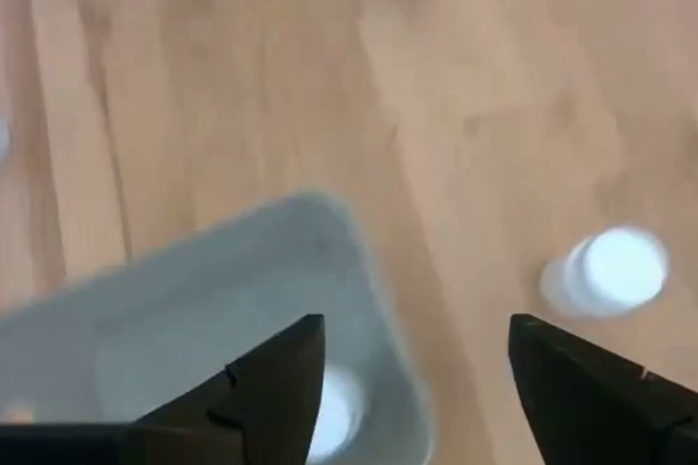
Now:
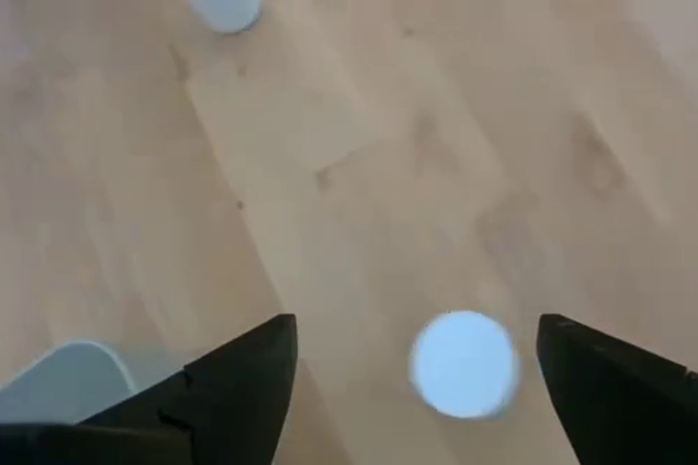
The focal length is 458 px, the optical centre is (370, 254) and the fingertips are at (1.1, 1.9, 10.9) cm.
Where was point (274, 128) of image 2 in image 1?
[434, 76]
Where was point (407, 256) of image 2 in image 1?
[534, 203]
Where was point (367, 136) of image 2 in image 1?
[514, 100]
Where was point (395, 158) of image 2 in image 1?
[535, 122]
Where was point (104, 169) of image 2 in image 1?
[269, 77]
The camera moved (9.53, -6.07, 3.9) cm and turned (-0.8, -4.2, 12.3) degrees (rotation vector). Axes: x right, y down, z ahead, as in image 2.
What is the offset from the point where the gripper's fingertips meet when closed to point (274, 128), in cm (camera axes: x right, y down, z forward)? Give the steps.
In image 1: (434, 76)
Lens distortion: small
With the camera's turn undone = (434, 76) rotated by (0.8, 4.2, -12.3) degrees = (428, 53)
Parallax in x = 428 - 274 = 154 px
Pixels from centre = 428 - 370 = 58 px
Depth = (focal length * move right - pixels from centre * move ahead) / parallax = (458 * 9.53 - 58 * 3.9) / 154 = (4364.74 - 226.2) / 154 = 4138.54 / 154 = 26.9 cm
Right of the camera = (x - centre x) * depth / focal length = (274 - 370) * 26.9 / 458 = -5.6 cm
Down from the camera = (y - centre y) * depth / focal length = (128 - 254) * 26.9 / 458 = -7.4 cm
From the fingertips = (right, down, depth) - fingertips = (-5.6, -7.4, 26.9) - (1.1, 1.9, 10.9) = (-6.7, -9.3, 16.0) cm
Would the fingertips close on that exact spot? no
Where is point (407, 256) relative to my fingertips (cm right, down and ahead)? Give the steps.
In image 1: (534, 203)
Lens distortion: small
With the camera's turn undone = (534, 203) rotated by (0.8, 4.2, -12.3) degrees = (557, 157)
Parallax in x = 557 - 407 = 150 px
Pixels from centre = 557 - 370 = 187 px
Depth = (focal length * move right - pixels from centre * move ahead) / parallax = (458 * 9.53 - 187 * 3.9) / 150 = (4364.74 - 729.3) / 150 = 3635.44 / 150 = 24.2 cm
Right of the camera = (x - centre x) * depth / focal length = (407 - 370) * 24.2 / 458 = 2.0 cm
Down from the camera = (y - centre y) * depth / focal length = (256 - 254) * 24.2 / 458 = 0.1 cm
From the fingertips = (right, down, depth) - fingertips = (2.0, 0.1, 24.2) - (1.1, 1.9, 10.9) = (0.9, -1.8, 13.3) cm
Would the fingertips close on that exact spot? no
